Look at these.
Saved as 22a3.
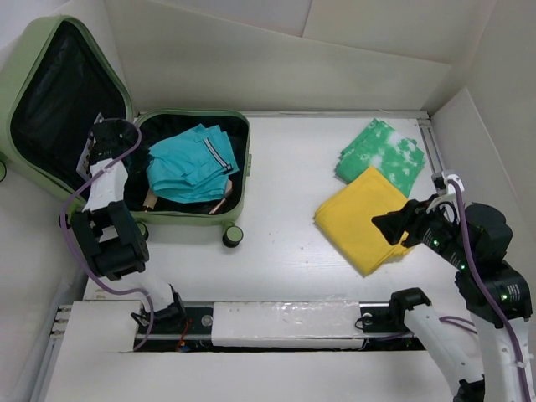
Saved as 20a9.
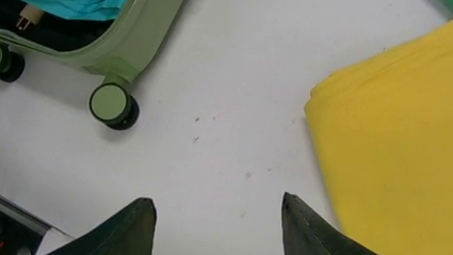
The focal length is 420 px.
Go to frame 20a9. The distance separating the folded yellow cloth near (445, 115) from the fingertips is thirty-two centimetres.
